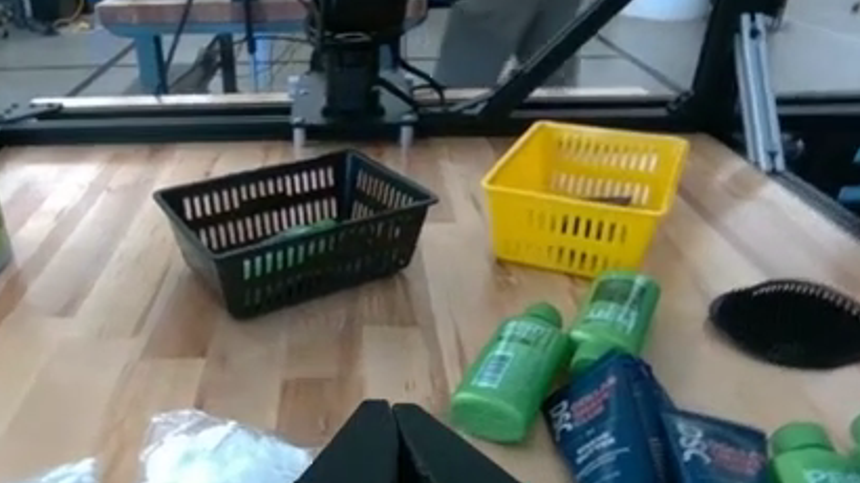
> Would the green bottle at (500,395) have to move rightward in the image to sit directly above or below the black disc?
Yes.
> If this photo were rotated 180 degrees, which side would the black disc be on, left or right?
Left.
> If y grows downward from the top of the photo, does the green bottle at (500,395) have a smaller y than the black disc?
No.
